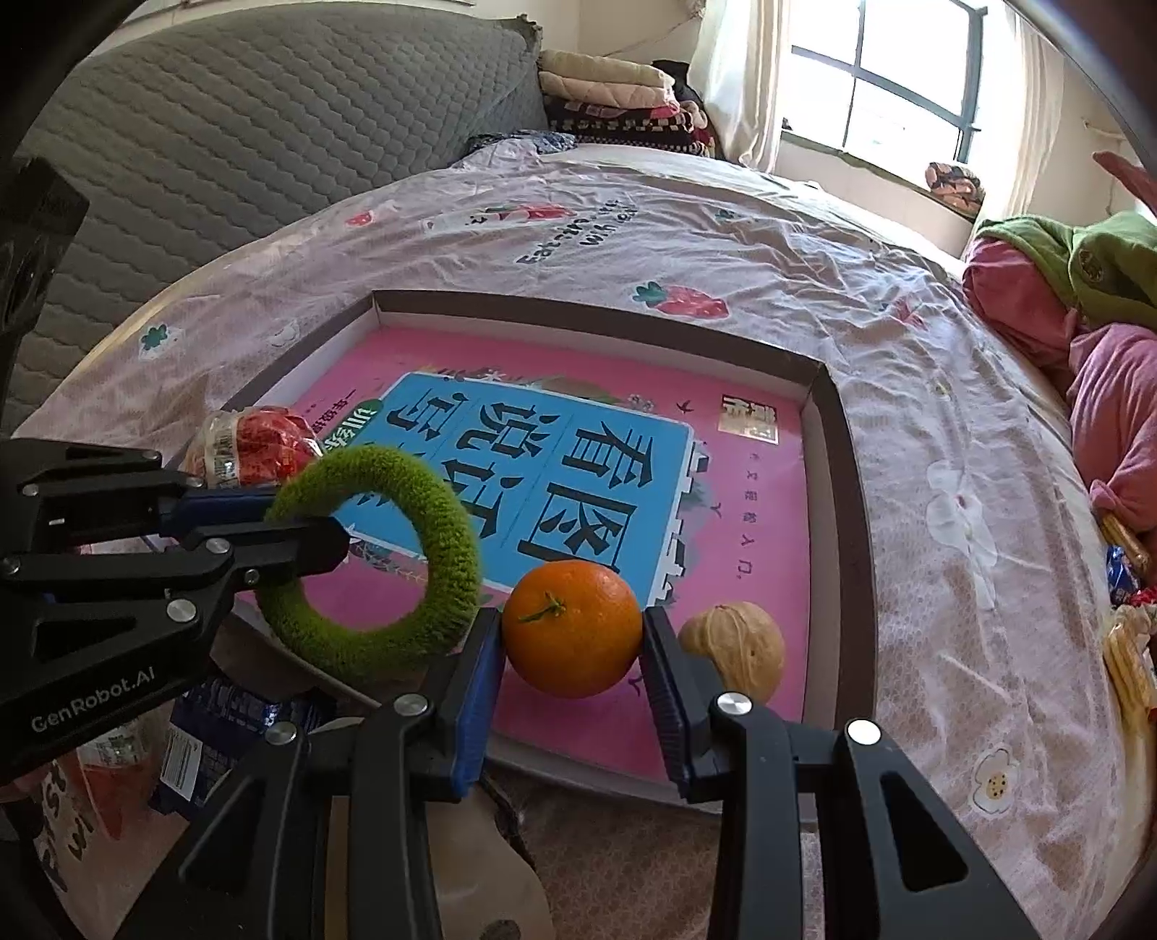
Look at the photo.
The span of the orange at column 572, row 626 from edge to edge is 0.037 m.
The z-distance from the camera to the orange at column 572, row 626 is 0.106 m.
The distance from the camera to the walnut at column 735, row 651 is 0.111 m.
